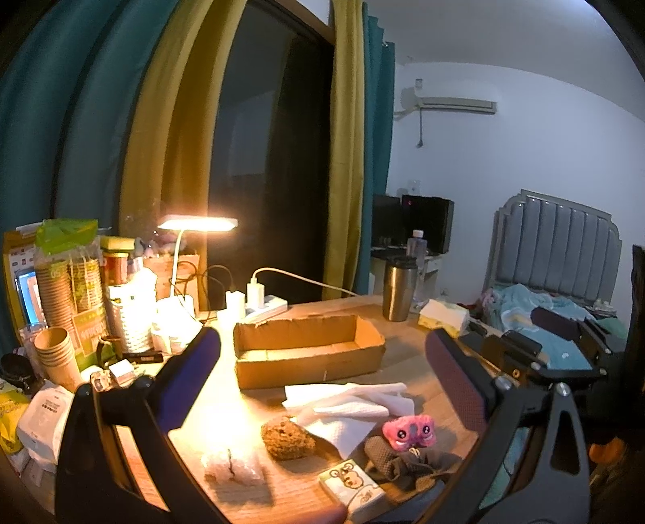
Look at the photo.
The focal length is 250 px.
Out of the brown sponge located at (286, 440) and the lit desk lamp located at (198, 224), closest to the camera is the brown sponge.
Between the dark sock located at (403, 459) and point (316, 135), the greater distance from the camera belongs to point (316, 135).
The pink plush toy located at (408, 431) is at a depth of 250mm.
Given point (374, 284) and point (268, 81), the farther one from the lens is point (374, 284).
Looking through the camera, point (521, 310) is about 1141mm away.
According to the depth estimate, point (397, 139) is 2182mm from the camera.
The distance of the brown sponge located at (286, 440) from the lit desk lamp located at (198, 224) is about 354mm.
